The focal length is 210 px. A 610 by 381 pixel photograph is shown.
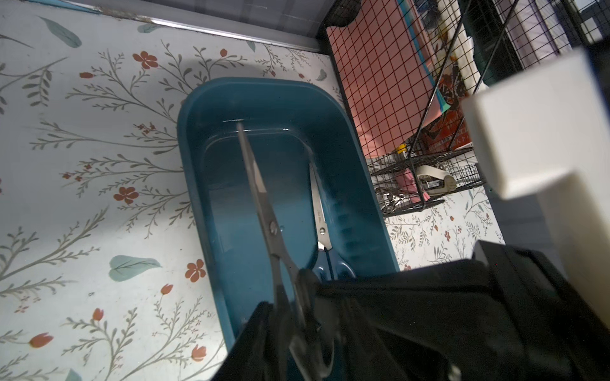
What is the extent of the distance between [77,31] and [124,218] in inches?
6.25

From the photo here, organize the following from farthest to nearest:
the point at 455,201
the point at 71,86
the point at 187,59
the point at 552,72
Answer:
the point at 455,201 → the point at 187,59 → the point at 71,86 → the point at 552,72

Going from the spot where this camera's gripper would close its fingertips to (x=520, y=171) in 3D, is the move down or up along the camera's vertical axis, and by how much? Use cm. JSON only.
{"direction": "up", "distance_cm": 5.5}

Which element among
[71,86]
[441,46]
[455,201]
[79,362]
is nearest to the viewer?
[79,362]

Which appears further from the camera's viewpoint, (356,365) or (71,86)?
(71,86)

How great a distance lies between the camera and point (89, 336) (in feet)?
0.48

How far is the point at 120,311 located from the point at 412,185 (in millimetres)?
342

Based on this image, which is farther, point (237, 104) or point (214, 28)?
point (214, 28)

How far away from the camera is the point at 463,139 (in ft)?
0.94

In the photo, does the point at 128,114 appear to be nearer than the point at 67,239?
No

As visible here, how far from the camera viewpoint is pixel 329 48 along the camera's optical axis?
339mm

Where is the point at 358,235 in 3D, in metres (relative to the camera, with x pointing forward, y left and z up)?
(0.235, -0.059, -0.046)

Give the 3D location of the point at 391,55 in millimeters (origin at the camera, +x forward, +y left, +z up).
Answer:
(254, -103, 150)

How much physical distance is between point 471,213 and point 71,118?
0.58m

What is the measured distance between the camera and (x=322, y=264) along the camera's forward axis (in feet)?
0.77

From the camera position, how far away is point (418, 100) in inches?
9.22

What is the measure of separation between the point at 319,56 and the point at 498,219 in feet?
1.70

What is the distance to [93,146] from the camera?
170 mm

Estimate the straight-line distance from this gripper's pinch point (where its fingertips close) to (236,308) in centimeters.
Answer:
12.1

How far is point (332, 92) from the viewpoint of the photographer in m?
0.32

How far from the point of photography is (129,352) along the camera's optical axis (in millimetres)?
153

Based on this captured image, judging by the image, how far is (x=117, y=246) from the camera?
164mm

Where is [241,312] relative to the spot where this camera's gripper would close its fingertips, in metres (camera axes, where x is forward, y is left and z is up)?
(0.094, 0.056, -0.051)

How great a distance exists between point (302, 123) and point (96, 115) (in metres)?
0.19

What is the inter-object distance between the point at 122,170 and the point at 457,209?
0.50m

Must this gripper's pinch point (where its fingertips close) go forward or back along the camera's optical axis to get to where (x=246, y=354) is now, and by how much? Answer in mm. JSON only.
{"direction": "back", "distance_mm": 31}

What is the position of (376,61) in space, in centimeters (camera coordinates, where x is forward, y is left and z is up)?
(27.2, -9.1, 15.4)
